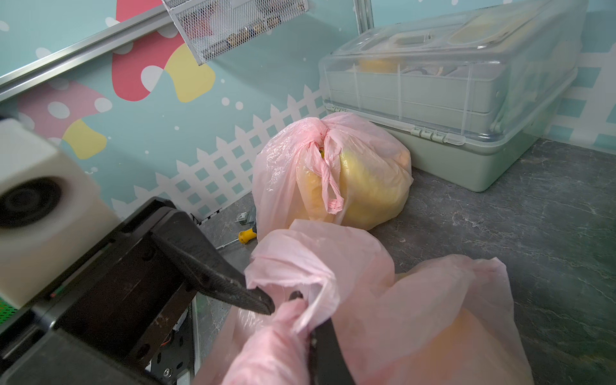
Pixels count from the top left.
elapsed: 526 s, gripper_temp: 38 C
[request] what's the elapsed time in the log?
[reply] The elapsed time is 526 s.
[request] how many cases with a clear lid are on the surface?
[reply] Just one
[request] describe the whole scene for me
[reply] A black gripper is holding part of a thin pink plastic bag over a dark grey surface. Behind it sits a tied pink bag with something yellow inside, next to a pale green case with a clear lid. The wall behind is light blue with mushroom shapes and a white picket fence printed on it.
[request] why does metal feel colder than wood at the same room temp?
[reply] Metal conducts heat away from your skin faster than wood does.
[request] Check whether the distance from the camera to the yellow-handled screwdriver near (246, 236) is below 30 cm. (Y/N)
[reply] N
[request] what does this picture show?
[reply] A robot-style gripper is grasping a pink plastic bag on a dark surface, with another knotted bag and a clear-lidded case behind it.
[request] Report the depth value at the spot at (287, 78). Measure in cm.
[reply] 63
